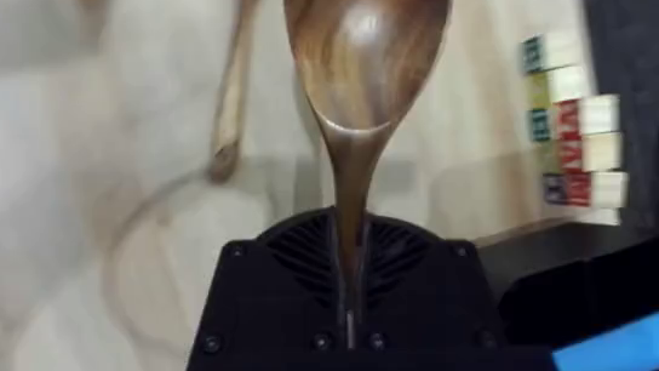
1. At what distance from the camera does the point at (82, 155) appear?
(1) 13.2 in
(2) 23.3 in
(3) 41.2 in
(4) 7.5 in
1
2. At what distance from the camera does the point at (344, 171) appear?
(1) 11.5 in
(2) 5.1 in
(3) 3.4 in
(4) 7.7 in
4
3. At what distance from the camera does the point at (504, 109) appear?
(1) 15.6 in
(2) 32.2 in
1
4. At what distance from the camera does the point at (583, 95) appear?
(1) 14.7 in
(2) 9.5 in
1
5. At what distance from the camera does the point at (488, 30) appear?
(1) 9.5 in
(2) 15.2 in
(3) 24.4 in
2
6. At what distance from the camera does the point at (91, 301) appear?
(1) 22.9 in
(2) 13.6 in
2
